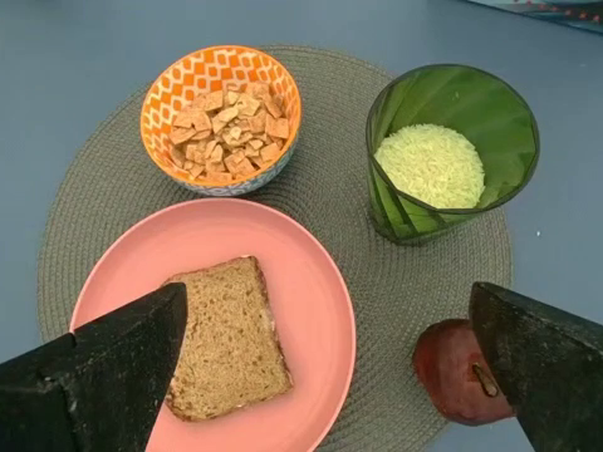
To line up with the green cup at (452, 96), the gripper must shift right.
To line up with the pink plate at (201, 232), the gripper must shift left.
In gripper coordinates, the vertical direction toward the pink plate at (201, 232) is down.
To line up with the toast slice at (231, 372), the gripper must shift left.
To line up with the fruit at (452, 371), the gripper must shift right.
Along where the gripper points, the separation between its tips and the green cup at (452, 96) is 6 inches.
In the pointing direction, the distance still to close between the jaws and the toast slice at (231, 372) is 5 inches.
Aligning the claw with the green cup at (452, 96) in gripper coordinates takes 3 inches right and 2 inches up.
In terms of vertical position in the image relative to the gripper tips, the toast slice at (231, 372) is further down.
